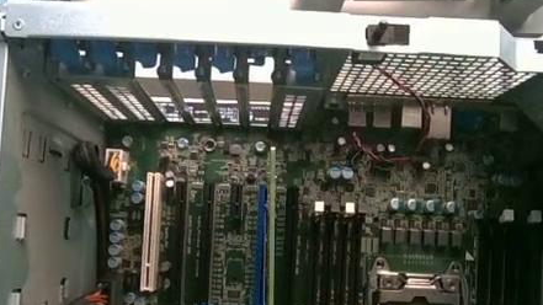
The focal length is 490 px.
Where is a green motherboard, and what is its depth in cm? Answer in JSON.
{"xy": [386, 213], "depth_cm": 36.2}
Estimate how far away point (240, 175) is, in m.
0.37
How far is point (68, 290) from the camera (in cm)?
31.1
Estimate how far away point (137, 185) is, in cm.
35.9
